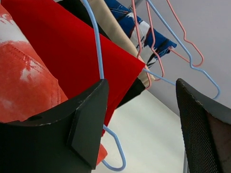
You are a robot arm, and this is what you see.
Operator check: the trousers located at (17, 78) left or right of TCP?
Left.
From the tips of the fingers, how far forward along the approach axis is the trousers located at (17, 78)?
Around 38 millimeters.
